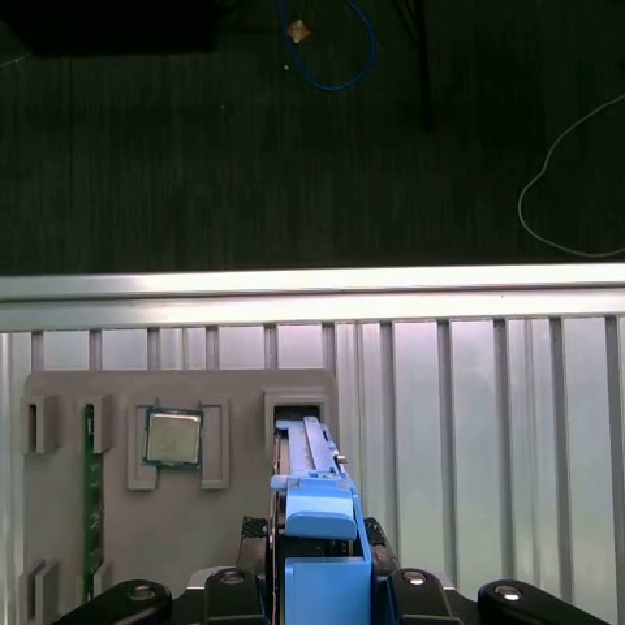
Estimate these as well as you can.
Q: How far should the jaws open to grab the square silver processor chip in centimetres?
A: 3.3 cm.
